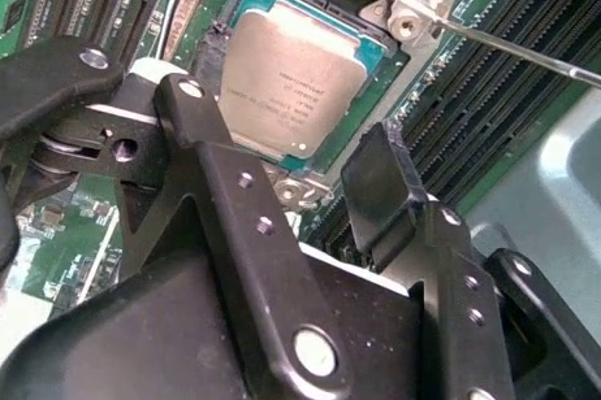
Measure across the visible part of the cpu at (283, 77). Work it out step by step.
Real size ~ 4.2 cm
Endpoints: (228, 48), (346, 110)
Size in pixels = sqrt((346 - 228)**2 + (110 - 48)**2) = 133 px
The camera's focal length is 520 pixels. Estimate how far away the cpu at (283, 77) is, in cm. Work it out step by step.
Distance = focal length * real size / size in pixels = 520 * 4.2 / 133 = 16.4 cm
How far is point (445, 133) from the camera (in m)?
0.17
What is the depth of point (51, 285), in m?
0.22
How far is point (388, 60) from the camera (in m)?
0.16
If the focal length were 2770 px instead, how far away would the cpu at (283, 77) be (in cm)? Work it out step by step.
Distance = focal length * real size / size in pixels = 2770 * 4.2 / 133 = 87.5 cm
